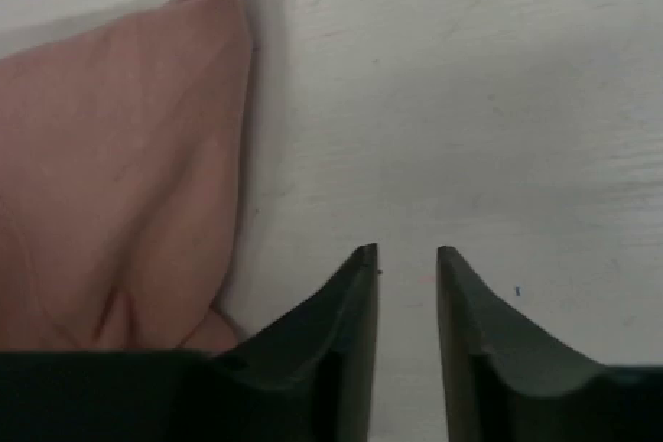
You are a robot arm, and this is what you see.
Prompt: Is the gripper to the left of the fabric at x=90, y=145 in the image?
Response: no

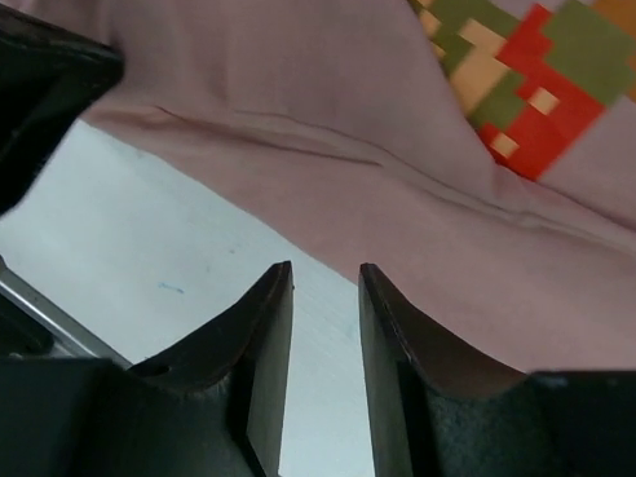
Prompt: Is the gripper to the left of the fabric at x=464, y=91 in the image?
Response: yes

